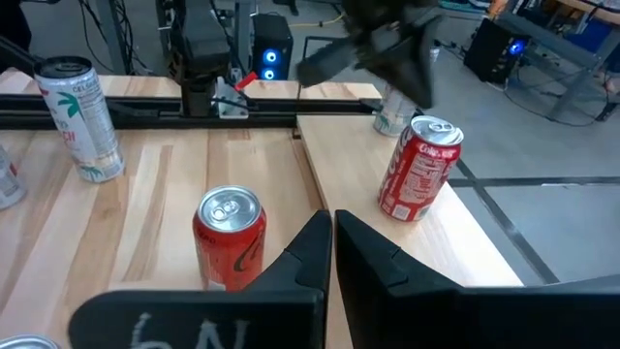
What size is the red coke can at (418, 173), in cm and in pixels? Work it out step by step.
True size ≈ 12.9 cm
Endpoints: (400, 219), (440, 119)
Size in the image = √((440 − 400)² + (219 − 119)²) = 108 px
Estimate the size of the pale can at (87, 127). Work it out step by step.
True size ≈ 15.8 cm
Endpoints: (57, 57), (109, 178)
Size in the image = √((109 − 57)² + (178 − 57)²) = 132 px
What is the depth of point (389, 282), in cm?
6.0
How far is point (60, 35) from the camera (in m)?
1.90
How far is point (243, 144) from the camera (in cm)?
53.9
